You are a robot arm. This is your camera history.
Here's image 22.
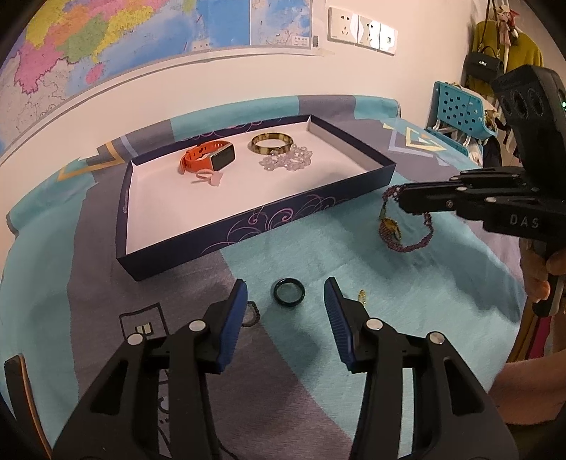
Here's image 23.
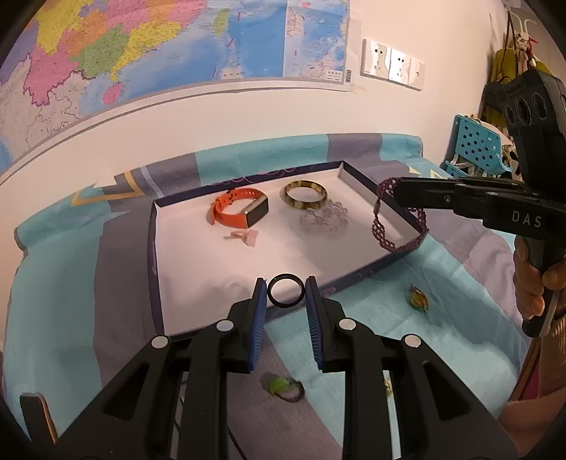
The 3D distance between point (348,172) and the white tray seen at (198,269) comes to 10.5 inches.
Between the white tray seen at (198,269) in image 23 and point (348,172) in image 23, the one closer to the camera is the white tray seen at (198,269) in image 23.
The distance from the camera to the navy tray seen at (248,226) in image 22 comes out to 6.8 inches.
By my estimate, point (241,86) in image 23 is 11.3 inches from the camera.
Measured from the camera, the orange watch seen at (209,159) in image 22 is 9.2 inches away.
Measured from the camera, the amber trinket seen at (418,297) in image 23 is 7.1 inches away.
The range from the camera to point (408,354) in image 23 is 2.3 inches.
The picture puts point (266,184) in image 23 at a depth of 11.9 inches.
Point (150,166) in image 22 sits 9.9 inches from the camera.
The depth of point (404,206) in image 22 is 5.6 inches.
